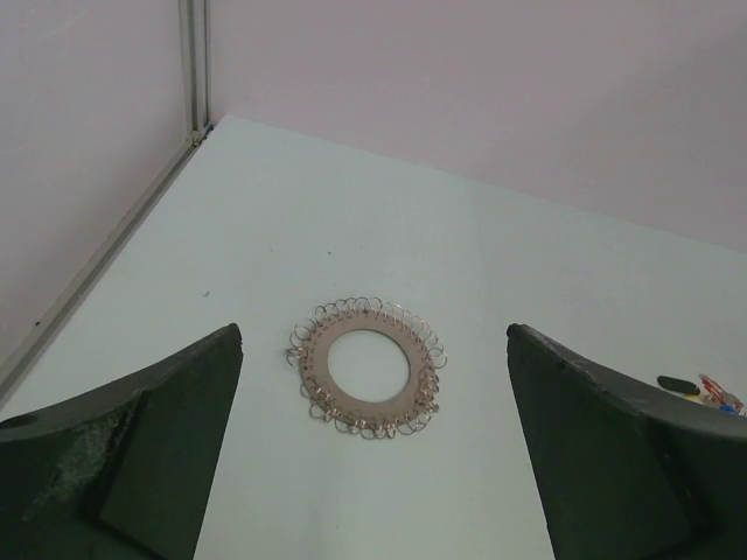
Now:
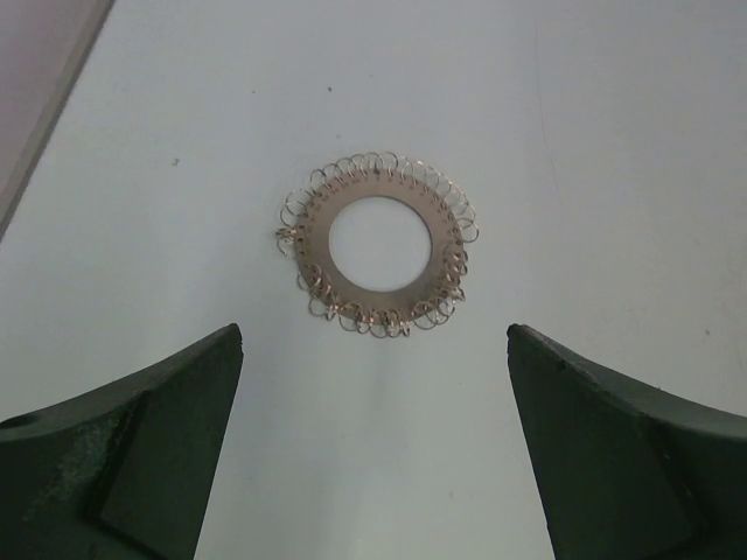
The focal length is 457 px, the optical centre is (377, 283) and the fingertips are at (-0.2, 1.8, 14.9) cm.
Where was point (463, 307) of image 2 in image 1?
[438, 417]
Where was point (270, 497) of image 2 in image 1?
out of view
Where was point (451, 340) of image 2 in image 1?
[428, 444]
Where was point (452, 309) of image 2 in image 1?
[429, 418]
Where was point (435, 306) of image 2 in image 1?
[415, 416]
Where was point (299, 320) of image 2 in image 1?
[301, 421]
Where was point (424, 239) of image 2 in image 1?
[403, 364]
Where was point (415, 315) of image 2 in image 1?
[398, 423]
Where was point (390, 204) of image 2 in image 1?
[376, 336]
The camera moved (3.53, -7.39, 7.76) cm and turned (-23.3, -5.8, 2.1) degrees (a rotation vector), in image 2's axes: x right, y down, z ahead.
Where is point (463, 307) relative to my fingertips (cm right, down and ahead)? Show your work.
Same point in image 1: (438, 417)
Lens distortion: small
Corrected for the turn = (438, 417) rotated by (23.3, 5.8, -2.1) degrees = (485, 225)
Parallax in y = 225 - 307 = -82 px
Pixels from centre = 225 - 283 = -58 px
Depth = (focal length × move down - pixels from centre × move ahead) / parallax = (457 × (-7.39) - (-58) × 7.76) / (-82) = (-3377.23 - (-450.08)) / (-82) = -2927.15 / (-82) = 35.7 cm
Right of the camera = (x - centre x) × depth / focal length = (463 - 377) × 35.7 / 457 = 6.7 cm
Down from the camera = (y - centre y) × depth / focal length = (307 - 283) × 35.7 / 457 = 1.9 cm
Offset = (right, down, depth) - fingertips = (6.7, 1.9, 35.7) - (-0.2, 1.8, 14.9) = (6.9, 0.1, 20.8) cm
Would the fingertips close on that exact spot? no
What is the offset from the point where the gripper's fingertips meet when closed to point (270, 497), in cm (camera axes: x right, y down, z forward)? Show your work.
Same point in image 1: out of view, so can't triangulate
Depth ≈ 29.8 cm
Right of the camera ≈ -7.1 cm
Down from the camera ≈ 14.1 cm
Offset = (right, down, depth) - fingertips = (-7.1, 14.1, 29.8) - (-0.2, 1.8, 14.9) = (-6.9, 12.3, 14.9) cm
Would the fingertips close on that exact spot? no
